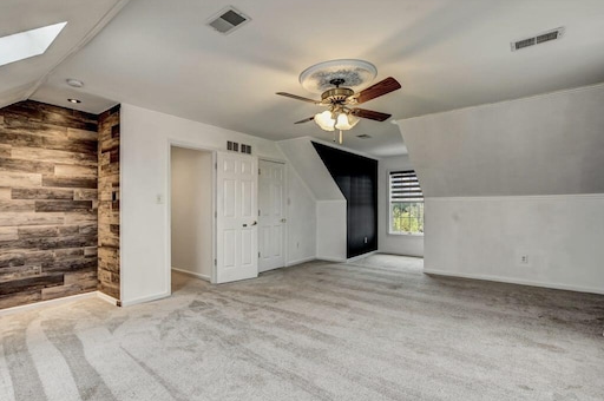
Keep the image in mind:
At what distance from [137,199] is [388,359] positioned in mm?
3338

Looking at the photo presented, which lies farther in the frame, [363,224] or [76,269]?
[363,224]

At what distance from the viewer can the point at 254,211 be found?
209 inches

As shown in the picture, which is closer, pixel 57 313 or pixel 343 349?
pixel 343 349

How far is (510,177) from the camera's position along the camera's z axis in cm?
505

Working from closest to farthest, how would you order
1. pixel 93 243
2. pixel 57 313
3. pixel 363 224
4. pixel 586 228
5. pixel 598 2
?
pixel 598 2 → pixel 57 313 → pixel 93 243 → pixel 586 228 → pixel 363 224

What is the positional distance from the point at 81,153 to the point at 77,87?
115cm

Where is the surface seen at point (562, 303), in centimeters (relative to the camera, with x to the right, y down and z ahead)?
(324, 130, 419)

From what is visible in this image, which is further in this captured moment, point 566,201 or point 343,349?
point 566,201

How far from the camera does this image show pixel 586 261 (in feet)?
15.8

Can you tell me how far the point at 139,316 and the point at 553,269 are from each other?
587 cm

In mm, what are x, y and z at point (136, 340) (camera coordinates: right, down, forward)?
(-1527, 1280, 2658)

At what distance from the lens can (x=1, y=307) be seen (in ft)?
10.4

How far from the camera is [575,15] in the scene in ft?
7.38

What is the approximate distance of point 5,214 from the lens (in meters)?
3.23

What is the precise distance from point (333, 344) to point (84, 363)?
203 cm

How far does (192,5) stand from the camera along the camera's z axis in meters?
1.87

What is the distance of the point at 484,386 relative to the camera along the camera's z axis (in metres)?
2.22

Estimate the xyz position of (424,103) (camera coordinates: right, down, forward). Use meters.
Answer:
(1.48, -1.21, 3.97)

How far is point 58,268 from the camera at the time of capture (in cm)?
363

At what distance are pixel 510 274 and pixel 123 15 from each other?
242 inches

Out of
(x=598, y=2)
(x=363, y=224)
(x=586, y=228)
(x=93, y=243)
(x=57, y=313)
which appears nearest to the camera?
(x=598, y=2)

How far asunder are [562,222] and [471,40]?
3.97 meters
